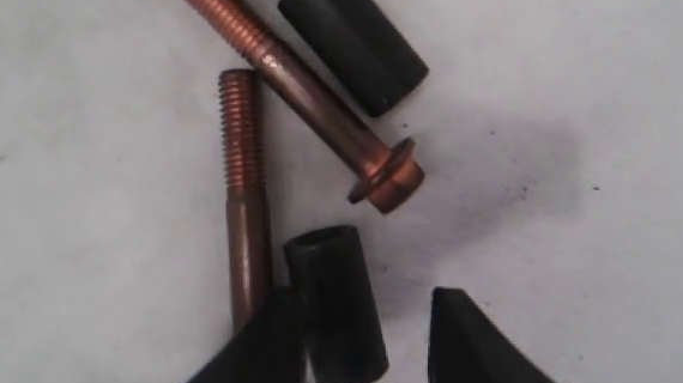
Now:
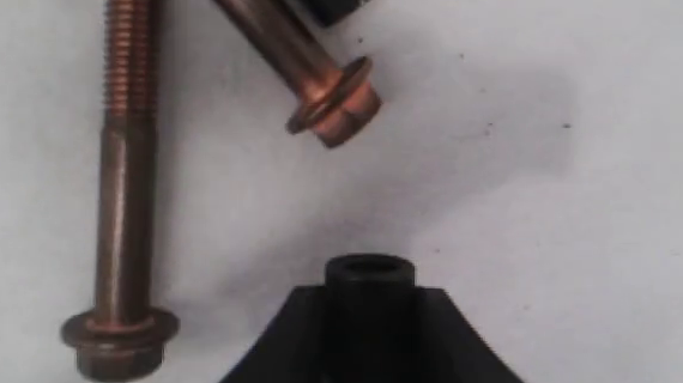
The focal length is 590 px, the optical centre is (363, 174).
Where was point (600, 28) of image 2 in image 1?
[611, 99]
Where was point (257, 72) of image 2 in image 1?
[324, 157]
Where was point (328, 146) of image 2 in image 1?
[383, 212]
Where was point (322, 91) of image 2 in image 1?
[375, 168]
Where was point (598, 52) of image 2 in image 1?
[611, 119]
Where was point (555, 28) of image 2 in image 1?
[570, 102]
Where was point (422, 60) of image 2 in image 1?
[457, 137]
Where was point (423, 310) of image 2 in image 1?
on the gripper
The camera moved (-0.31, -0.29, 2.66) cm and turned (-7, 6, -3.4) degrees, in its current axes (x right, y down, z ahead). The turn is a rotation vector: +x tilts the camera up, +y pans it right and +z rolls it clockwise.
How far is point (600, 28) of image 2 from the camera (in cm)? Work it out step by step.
Same point in image 1: (611, 99)
Lens distortion: small
Without the rotation = (611, 99) rotated by (7, -6, 3.4) degrees = (551, 41)
Shift in x = 551 - 600 = -49 px
Pixels from centre = 551 - 363 = 188 px
Depth = (focal length · move right - pixels from centre · move ahead) / shift = (590 · (-0.31) - 188 · 2.66) / (-49) = (-182.9 - 500.08) / (-49) = -682.98 / (-49) = 13.9 cm
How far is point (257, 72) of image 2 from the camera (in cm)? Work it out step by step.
Same point in image 1: (324, 157)
Lens distortion: small
Without the rotation = (324, 157) rotated by (7, -6, 3.4) degrees = (264, 79)
Shift in x = 264 - 257 = 7 px, too small to triangulate
Estimated depth ≈ 11.6 cm
